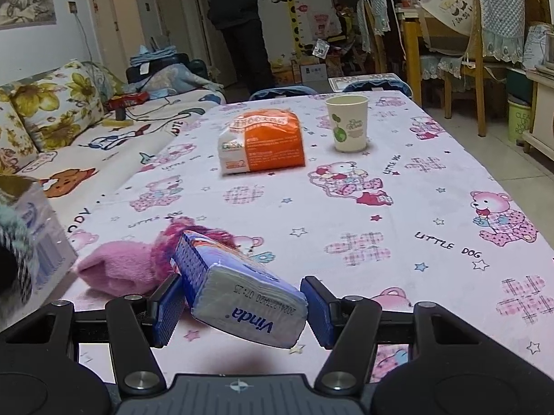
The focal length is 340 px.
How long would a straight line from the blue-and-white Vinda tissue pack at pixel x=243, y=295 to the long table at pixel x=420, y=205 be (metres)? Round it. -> 0.27 metres.
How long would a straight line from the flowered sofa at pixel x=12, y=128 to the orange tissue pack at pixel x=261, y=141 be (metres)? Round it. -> 1.06 metres.
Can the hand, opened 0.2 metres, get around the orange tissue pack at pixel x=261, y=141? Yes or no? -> Yes.
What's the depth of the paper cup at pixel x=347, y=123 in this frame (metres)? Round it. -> 0.44 metres.
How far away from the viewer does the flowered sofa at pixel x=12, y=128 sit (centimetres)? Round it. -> 101 centimetres.
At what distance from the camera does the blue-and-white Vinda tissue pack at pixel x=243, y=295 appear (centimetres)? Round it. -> 11 centimetres.
